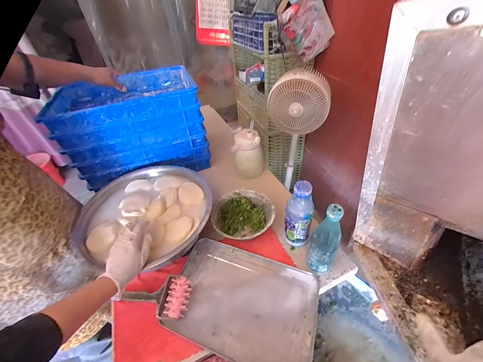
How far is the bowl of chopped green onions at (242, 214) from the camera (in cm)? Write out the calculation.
Endpoints: (211, 214), (275, 214)
Real size ≈ 19.8 cm
Size in the image = 275 - 211 = 64 px
Focal length ≈ 220 px
Distance from the camera = focal length · real size / size in the image = 220 · 19.8 / 64 = 68.1 cm
